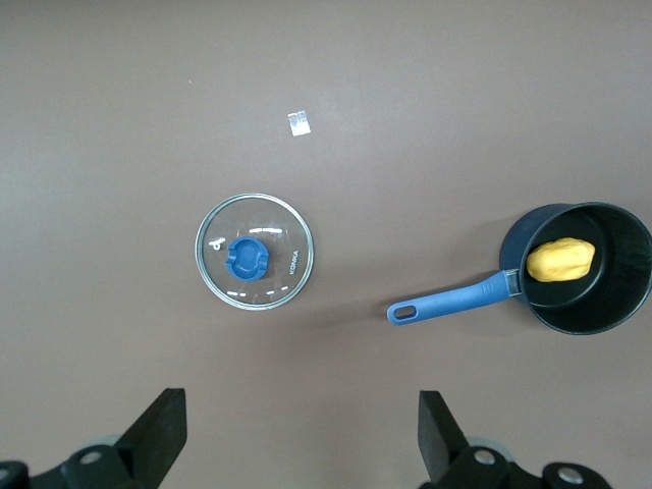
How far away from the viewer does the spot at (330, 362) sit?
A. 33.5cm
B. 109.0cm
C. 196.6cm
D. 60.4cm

D

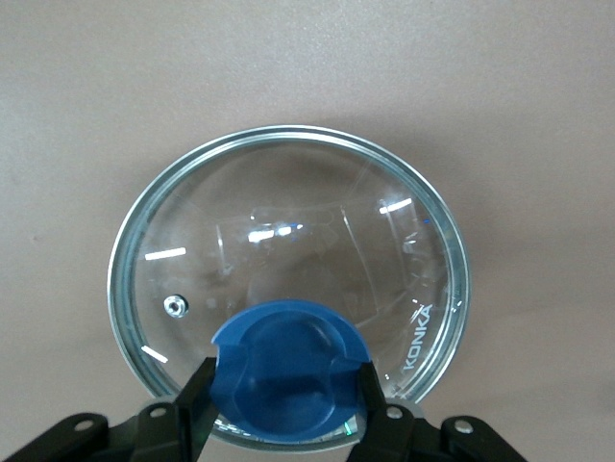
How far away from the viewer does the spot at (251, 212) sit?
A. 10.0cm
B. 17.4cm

B

